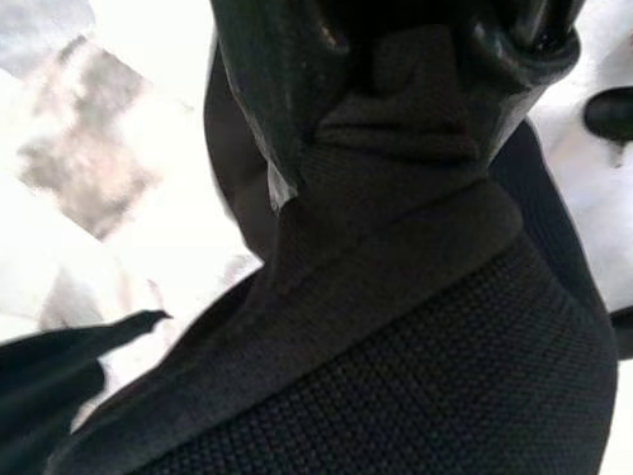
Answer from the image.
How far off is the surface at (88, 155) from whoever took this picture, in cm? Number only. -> 92.4
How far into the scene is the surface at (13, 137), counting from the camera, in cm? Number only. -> 97.6
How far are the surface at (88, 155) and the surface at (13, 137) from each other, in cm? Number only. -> 17.2
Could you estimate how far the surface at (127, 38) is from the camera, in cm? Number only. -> 87.3
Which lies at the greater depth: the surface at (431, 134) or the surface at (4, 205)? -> surface at (4, 205)
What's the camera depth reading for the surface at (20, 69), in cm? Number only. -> 95.2
